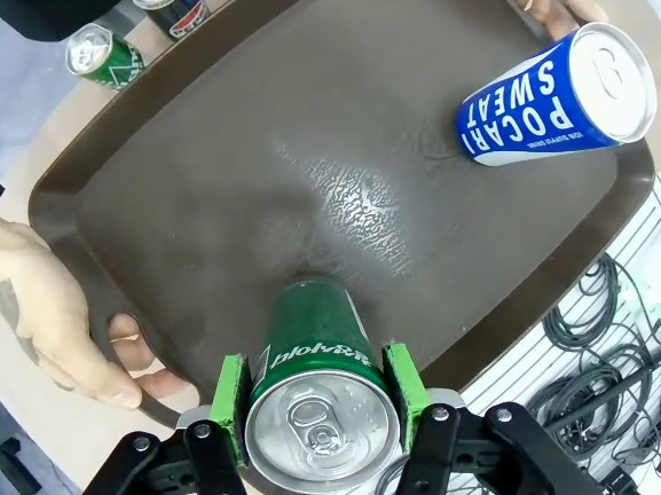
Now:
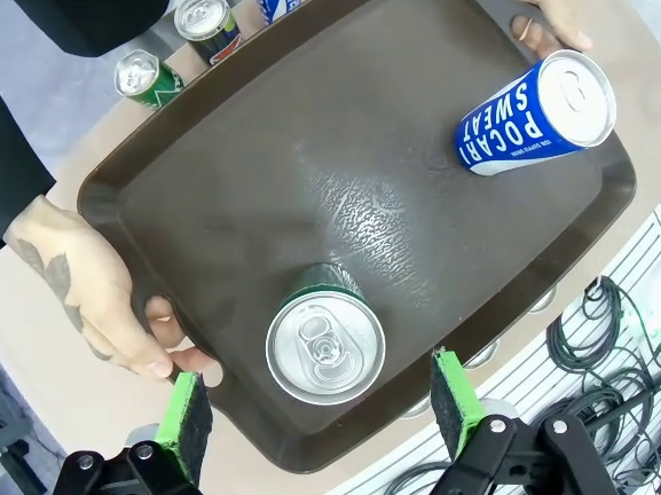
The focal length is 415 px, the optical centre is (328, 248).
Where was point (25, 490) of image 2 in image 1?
[20, 489]
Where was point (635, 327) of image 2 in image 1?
[632, 302]
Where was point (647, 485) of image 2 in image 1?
[648, 463]
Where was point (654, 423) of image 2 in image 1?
[653, 400]
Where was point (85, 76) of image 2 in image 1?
[55, 61]
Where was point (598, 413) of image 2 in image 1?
[596, 391]
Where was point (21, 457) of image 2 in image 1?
[13, 455]
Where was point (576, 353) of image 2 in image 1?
[573, 330]
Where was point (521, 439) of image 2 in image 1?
on the gripper
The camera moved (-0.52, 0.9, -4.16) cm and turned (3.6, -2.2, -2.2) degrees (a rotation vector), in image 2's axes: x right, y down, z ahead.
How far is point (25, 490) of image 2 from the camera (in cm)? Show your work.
Match in image 1: (20, 489)
Lens distortion: too large to triangulate
Depth ≈ 135.2 cm
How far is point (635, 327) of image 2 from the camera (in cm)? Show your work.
Match in image 1: (632, 302)
Lens distortion: too large to triangulate
Depth ≈ 64.8 cm
